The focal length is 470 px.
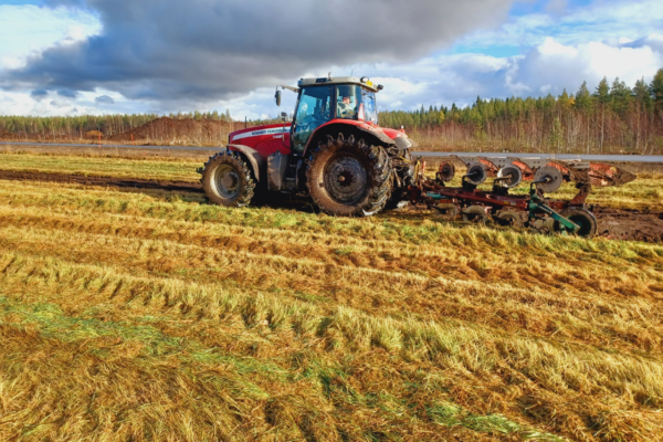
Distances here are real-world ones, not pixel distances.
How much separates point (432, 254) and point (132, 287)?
3948 millimetres

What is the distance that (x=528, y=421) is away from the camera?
280cm

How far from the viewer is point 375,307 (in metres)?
4.72

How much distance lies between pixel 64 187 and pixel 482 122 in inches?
2664

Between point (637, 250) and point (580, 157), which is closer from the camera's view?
point (637, 250)

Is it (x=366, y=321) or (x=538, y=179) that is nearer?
(x=366, y=321)

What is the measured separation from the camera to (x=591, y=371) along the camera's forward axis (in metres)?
3.33

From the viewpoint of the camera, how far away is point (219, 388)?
304cm

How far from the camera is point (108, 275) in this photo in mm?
5301

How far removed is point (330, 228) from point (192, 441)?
5.88 metres

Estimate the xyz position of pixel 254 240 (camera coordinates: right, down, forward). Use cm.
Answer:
(-122, 31, 745)

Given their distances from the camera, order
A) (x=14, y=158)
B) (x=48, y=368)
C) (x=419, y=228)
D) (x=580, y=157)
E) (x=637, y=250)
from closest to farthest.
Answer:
1. (x=48, y=368)
2. (x=637, y=250)
3. (x=419, y=228)
4. (x=14, y=158)
5. (x=580, y=157)

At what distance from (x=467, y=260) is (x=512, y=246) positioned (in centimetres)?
111

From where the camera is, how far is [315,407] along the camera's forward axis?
9.47 feet

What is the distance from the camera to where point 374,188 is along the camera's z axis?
8828mm

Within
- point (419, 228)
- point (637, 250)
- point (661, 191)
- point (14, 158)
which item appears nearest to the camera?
point (637, 250)

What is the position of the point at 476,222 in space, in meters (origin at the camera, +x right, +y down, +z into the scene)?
(2.61, 0.03, 8.41)

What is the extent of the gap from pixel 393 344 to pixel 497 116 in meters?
76.1

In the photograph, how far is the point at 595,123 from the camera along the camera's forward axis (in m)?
58.9

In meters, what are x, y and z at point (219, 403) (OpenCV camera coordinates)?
(-0.69, 1.13, 2.89)

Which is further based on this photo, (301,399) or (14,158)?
(14,158)

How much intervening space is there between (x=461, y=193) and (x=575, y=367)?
5.55 meters

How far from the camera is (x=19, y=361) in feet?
10.9
